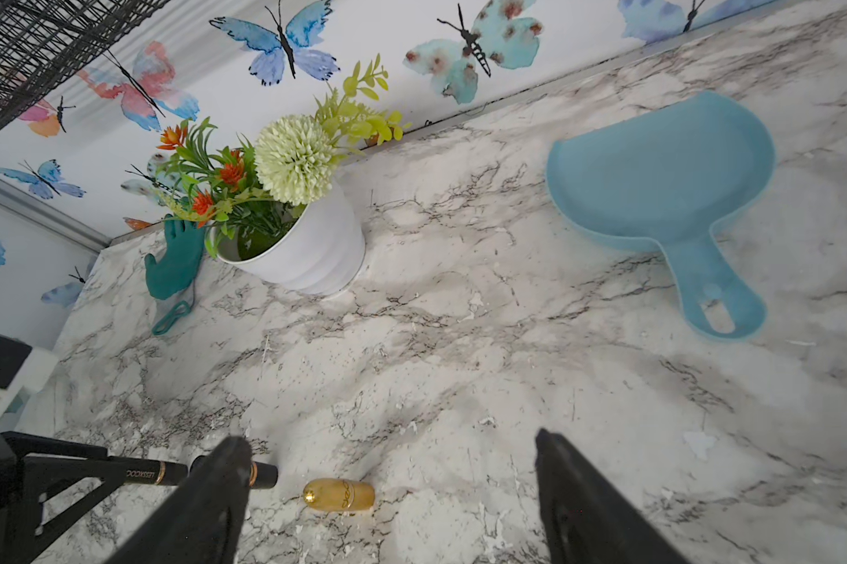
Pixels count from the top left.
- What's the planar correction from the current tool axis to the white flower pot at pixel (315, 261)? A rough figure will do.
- The gripper should go 6 cm to the left and 9 cm down.
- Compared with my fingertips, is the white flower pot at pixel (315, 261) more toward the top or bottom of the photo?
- The white flower pot at pixel (315, 261) is closer to the top edge than the fingertips.
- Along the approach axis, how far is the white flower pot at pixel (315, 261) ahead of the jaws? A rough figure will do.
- Approx. 25 cm.
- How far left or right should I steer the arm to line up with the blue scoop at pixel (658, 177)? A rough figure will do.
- 21 cm to the right.
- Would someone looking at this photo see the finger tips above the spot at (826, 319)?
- No.
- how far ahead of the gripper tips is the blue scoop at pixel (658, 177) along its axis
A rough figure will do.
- Around 23 cm forward.
